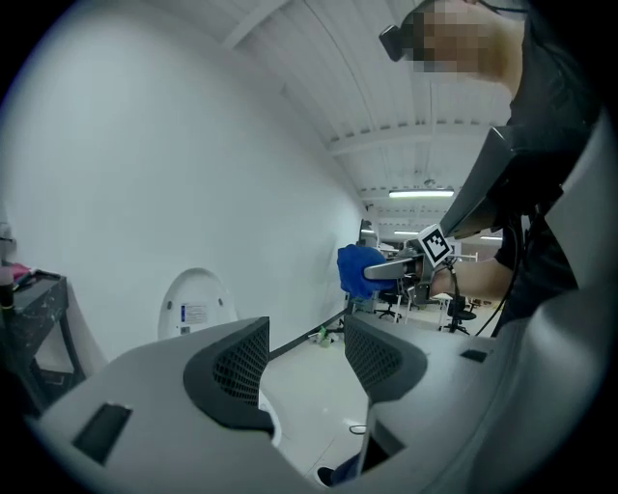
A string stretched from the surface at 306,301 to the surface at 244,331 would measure 170.3 centimetres.
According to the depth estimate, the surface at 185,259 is 68.5 centimetres from the camera.
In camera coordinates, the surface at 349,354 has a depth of 9.0 centimetres.
